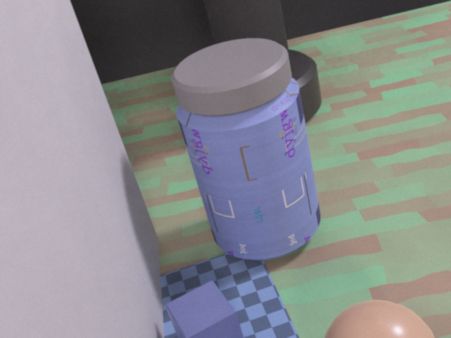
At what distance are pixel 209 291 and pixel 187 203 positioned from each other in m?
0.114

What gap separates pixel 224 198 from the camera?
0.281 m

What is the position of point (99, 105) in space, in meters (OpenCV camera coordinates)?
(-0.058, -0.029, 0.267)

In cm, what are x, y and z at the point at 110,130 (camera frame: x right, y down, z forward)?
(-5.5, -1.8, 27.9)

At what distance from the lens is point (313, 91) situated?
0.411 m

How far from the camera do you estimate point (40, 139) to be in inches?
6.51

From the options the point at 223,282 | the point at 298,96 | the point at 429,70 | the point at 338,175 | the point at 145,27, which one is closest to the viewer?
the point at 298,96

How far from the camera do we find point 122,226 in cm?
24.7

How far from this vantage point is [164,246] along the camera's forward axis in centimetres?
33.6

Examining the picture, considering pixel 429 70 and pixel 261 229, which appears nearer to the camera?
pixel 261 229

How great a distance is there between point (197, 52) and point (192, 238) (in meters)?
0.110

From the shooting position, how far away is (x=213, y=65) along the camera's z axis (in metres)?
0.270

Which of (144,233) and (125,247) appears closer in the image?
(125,247)

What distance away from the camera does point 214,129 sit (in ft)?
0.849

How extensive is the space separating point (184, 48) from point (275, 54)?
35.9 cm

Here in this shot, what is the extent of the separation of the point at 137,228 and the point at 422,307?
0.137m

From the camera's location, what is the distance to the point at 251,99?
0.827ft
